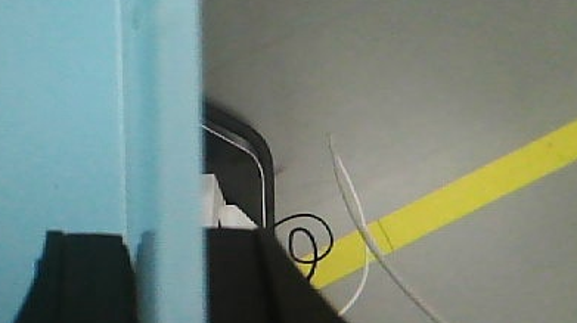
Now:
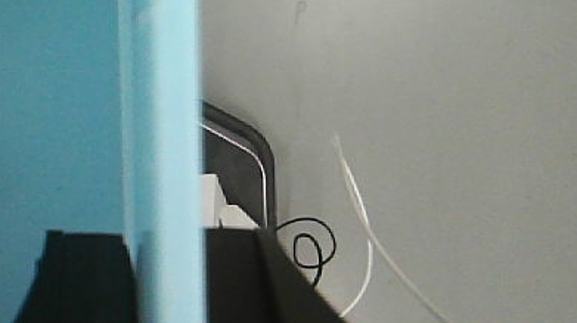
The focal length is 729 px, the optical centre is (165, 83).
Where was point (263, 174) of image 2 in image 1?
[261, 174]
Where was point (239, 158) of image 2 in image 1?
[238, 158]
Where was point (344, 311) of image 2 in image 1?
[342, 310]
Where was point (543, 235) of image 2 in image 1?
[542, 235]
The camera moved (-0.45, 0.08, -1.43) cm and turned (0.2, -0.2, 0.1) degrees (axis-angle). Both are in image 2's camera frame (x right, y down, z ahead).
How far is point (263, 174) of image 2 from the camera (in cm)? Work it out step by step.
Same point in image 1: (261, 174)
Lens distortion: small
Without the rotation = (261, 174) rotated by (-0.2, 0.2, -0.1) degrees = (264, 176)
Parallax in y = 176 - 174 = 2 px, too small to triangulate
Depth by eye ~ 115.0 cm
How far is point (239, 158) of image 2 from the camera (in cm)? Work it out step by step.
Same point in image 1: (238, 158)
Lens distortion: small
Without the rotation = (238, 158) rotated by (-0.2, 0.2, -0.1) degrees = (241, 160)
Parallax in x = 241 - 239 = 2 px, too small to triangulate
Depth by eye ~ 111.1 cm
